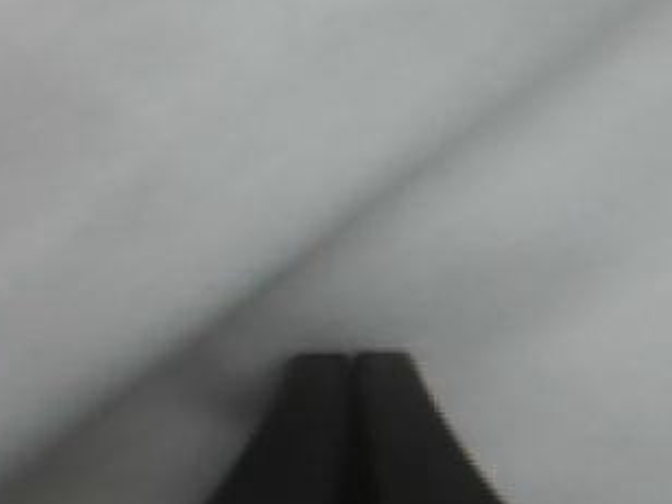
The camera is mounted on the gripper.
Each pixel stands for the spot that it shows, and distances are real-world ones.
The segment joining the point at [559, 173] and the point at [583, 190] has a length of 4 millimetres.
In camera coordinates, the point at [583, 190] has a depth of 123 millimetres.
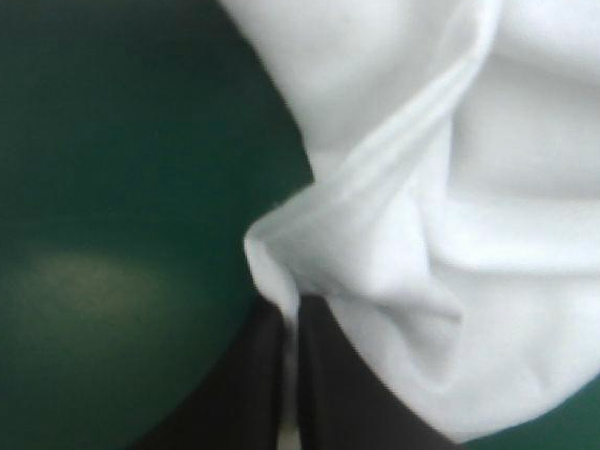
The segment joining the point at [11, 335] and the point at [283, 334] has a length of 58 millimetres.
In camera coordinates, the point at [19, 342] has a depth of 111 millimetres.
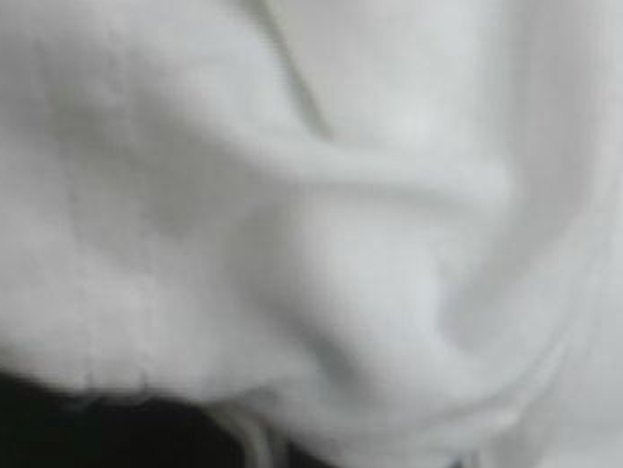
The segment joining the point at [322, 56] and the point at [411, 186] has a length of 16 millimetres.
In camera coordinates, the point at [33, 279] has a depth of 87 millimetres.
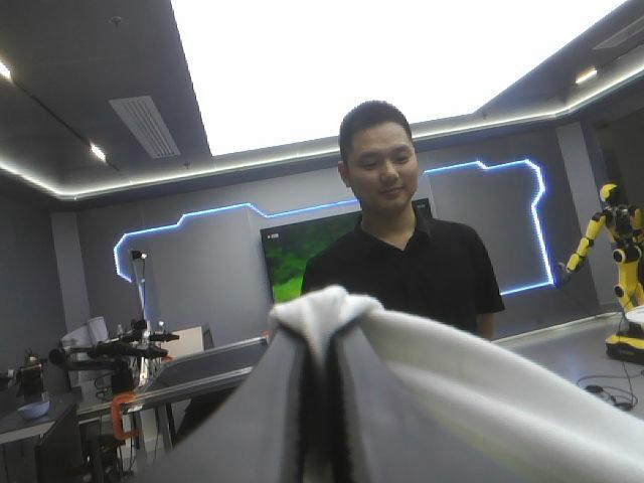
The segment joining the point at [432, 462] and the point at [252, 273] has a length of 4631 millimetres.
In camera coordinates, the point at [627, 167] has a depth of 4664 millimetres.
